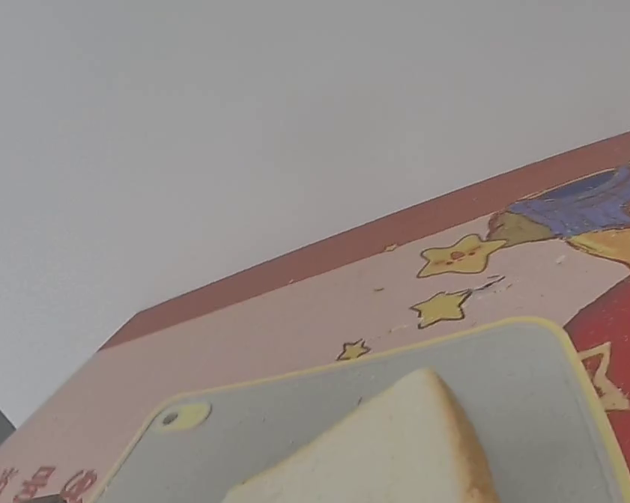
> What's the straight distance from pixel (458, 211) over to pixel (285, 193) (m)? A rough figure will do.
0.20 m
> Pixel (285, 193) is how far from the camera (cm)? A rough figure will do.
46 cm
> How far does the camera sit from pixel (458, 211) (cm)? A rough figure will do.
36 cm
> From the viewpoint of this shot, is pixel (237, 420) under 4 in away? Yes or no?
no
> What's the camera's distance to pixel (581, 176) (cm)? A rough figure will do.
31 cm
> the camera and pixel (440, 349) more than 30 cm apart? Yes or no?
no
